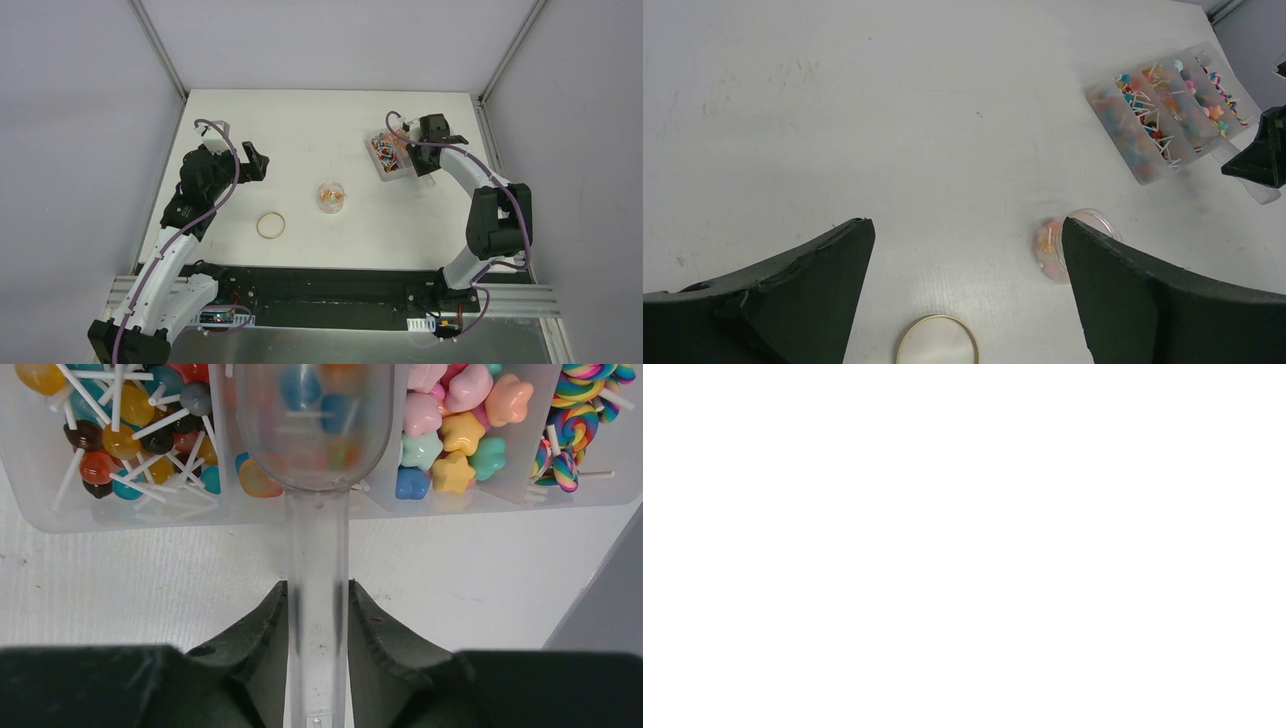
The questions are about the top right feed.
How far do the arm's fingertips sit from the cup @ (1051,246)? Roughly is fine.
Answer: About 29 cm straight-line.
